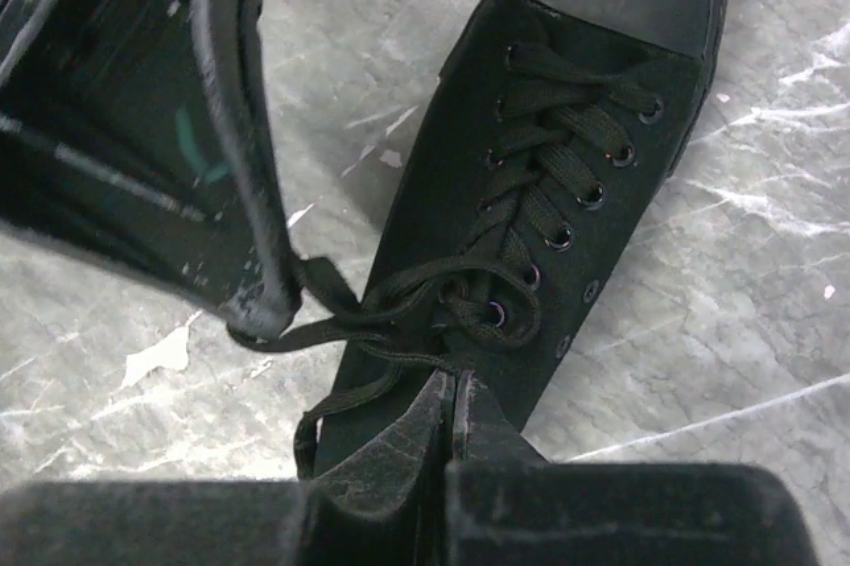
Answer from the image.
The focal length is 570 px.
Operator: Give the horizontal offset in the image from the fingertips to the loose knot at pixel (442,298). Measure in millimeters. Tell me briefly.
Robot: For the loose knot at pixel (442,298): 7 mm left.
